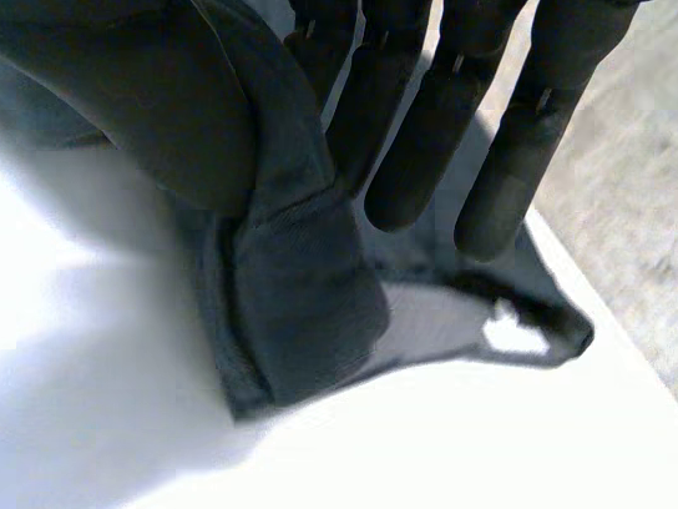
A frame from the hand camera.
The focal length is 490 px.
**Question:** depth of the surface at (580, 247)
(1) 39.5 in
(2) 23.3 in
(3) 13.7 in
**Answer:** (2) 23.3 in

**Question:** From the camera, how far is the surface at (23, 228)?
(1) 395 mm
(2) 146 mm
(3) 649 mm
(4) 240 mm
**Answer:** (2) 146 mm

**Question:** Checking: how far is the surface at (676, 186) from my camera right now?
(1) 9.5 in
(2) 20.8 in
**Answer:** (2) 20.8 in

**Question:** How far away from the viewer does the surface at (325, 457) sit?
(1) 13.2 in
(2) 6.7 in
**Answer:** (2) 6.7 in

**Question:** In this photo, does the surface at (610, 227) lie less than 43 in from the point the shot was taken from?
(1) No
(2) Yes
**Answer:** (2) Yes

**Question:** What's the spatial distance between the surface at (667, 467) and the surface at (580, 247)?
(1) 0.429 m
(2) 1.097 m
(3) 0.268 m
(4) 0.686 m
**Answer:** (3) 0.268 m

